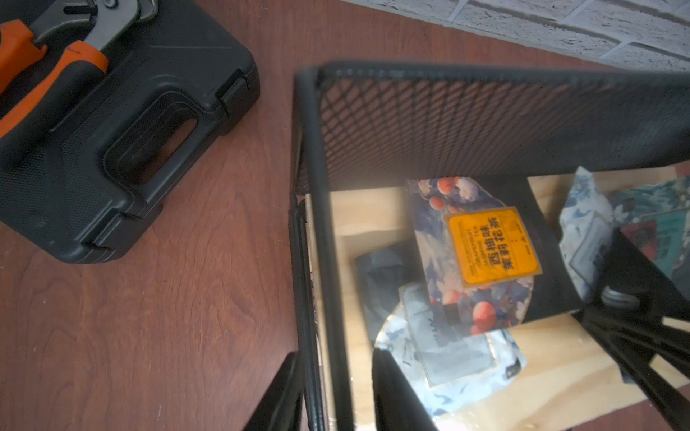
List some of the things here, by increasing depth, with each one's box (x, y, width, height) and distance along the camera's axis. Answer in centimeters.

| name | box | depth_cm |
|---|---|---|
| floral tea packet | [408, 176, 174, 161] | 14.5 |
| black plastic tool case | [0, 0, 259, 263] | 19.3 |

